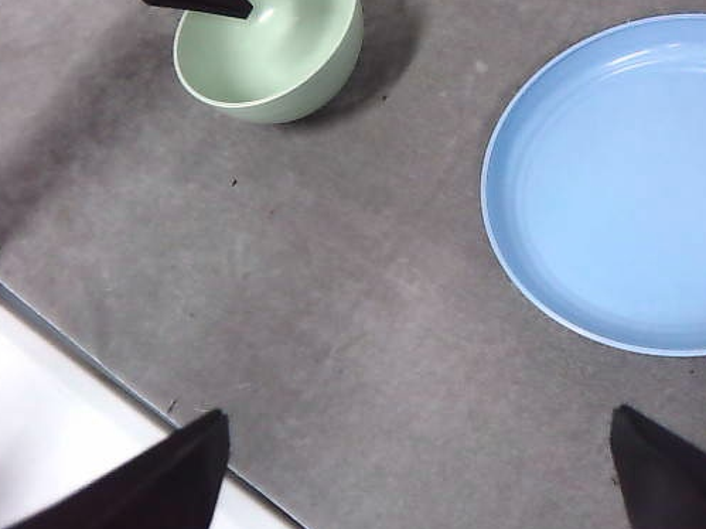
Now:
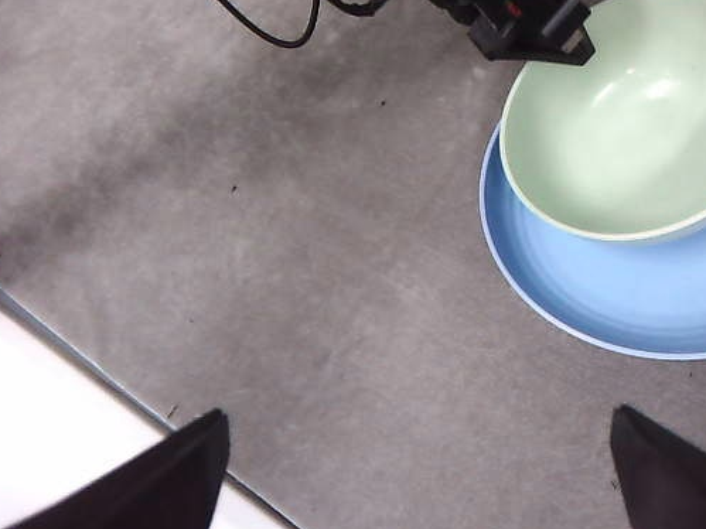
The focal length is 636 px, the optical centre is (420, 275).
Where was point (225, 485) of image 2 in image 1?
[226, 480]
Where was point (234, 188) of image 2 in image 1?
[234, 182]
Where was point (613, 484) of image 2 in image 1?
[613, 480]
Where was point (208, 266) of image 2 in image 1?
[208, 260]
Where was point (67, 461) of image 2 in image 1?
[67, 455]
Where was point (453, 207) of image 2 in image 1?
[454, 202]
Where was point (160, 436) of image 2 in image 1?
[160, 433]
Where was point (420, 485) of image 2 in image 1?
[420, 481]
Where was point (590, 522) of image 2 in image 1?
[590, 518]
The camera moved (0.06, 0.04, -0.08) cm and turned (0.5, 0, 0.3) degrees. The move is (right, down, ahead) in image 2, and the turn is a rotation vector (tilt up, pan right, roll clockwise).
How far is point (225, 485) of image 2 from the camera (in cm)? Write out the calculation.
Same point in image 1: (226, 480)
Lens distortion: small
With the camera's turn undone = (226, 480) rotated by (-0.5, 0, -0.3) degrees = (227, 487)
Shift in x = 227 - 225 = 2 px, too small to triangulate
Estimated depth ≈ 37.5 cm
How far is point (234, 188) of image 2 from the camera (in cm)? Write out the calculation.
Same point in image 1: (234, 182)
Lens distortion: small
With the camera's turn undone = (234, 182) rotated by (-0.5, 0, -0.3) degrees = (234, 189)
Shift in y = 189 - 188 = 1 px, too small to triangulate
Estimated depth ≈ 45.5 cm
